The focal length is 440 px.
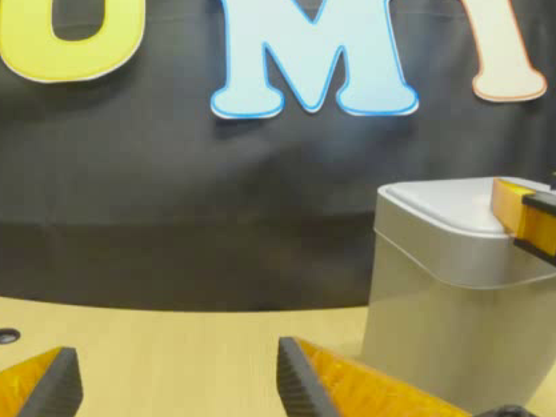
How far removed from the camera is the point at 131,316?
770mm

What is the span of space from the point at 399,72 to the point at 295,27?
0.219 metres

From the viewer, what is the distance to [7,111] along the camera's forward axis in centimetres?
67.1

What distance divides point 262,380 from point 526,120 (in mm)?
777

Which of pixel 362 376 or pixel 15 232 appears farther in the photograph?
pixel 15 232

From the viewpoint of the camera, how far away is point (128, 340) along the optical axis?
0.686 m

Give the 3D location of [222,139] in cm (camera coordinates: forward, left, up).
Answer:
(74.0, 9.7, 13.9)

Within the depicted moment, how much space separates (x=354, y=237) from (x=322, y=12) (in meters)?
0.479

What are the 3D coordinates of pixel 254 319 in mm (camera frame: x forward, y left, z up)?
(797, 38, -241)

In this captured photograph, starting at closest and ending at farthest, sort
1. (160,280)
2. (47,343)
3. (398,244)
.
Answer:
(398,244)
(47,343)
(160,280)

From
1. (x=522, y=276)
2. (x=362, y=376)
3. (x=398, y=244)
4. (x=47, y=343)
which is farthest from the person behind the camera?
(x=47, y=343)

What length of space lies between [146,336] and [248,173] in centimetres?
37.8

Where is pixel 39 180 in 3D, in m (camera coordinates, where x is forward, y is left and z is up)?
(0.710, 0.446, 0.054)

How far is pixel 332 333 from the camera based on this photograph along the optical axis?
74.8 cm

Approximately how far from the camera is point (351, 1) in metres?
0.722

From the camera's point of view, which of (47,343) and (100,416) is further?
(47,343)

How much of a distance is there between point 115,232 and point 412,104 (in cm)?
62.7

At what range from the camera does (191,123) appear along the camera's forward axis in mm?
733

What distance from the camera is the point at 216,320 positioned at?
0.784 metres

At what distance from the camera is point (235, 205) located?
2.500 feet

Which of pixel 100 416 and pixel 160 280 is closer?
pixel 100 416

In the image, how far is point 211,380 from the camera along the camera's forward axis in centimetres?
59.5

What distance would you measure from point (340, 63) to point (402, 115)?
0.158 metres
